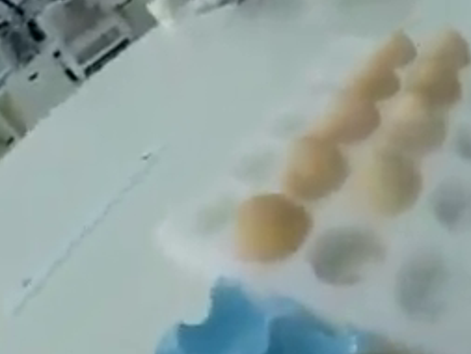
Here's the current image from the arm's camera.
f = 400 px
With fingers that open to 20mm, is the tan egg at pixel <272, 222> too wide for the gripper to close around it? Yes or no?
yes

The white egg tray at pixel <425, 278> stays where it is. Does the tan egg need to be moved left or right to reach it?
right

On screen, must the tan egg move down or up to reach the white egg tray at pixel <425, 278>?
down

